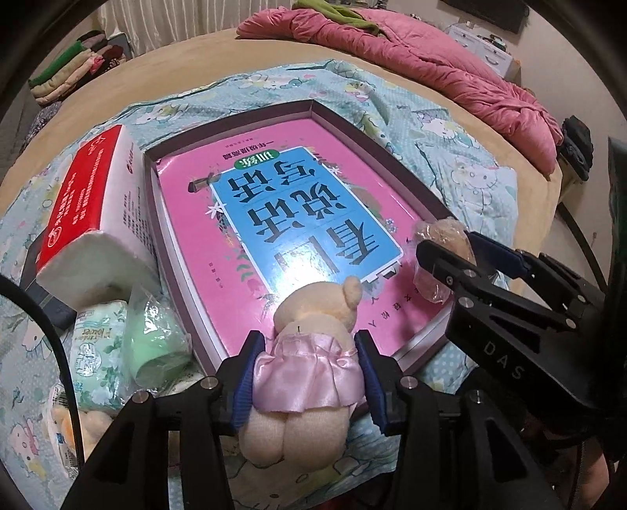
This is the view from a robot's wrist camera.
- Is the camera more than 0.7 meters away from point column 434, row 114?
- no
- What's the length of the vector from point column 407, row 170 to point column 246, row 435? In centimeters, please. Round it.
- 24 centimeters
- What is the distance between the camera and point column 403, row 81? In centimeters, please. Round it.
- 44 centimeters
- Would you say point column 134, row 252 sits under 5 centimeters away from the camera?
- no
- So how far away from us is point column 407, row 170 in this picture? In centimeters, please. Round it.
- 21 centimeters
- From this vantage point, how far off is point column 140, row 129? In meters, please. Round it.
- 0.27 meters
